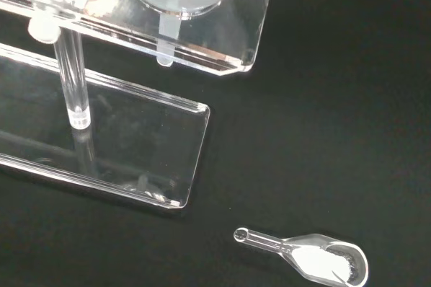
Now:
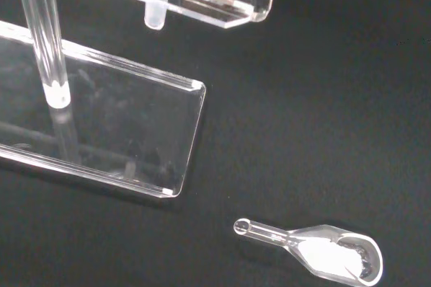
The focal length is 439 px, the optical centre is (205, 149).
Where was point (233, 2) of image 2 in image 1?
[225, 57]
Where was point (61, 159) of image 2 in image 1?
[81, 174]
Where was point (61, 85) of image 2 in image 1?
[83, 110]
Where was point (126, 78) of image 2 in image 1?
[139, 101]
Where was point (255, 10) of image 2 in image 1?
[242, 63]
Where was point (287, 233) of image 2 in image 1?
[281, 241]
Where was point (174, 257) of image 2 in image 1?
[180, 262]
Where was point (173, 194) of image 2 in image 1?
[180, 205]
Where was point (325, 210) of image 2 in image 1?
[317, 220]
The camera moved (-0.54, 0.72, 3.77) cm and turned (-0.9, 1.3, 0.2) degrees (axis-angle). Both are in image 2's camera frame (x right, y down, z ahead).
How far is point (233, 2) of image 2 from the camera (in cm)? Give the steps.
Match in image 1: (225, 57)
Lens distortion: small
With the camera's turn undone = (225, 57) rotated by (0.9, -1.3, -0.2) degrees = (215, 50)
Disparity in y = 50 - 2 = 48 px
Pixels from centre = 50 - 149 = -99 px
Depth = (focal length * move down - pixels from centre * move ahead) / disparity = (439 * 0.72 - (-99) * 3.77) / 48 = (316.08 - (-373.23)) / 48 = 689.31 / 48 = 14.4 cm
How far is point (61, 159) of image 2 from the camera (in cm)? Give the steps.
Match in image 1: (81, 174)
Lens distortion: small
With the camera's turn undone = (81, 174) rotated by (0.9, -1.3, -0.2) degrees = (70, 168)
Disparity in x = 70 - 61 = 9 px, too small to triangulate
Estimated depth ~ 29.9 cm
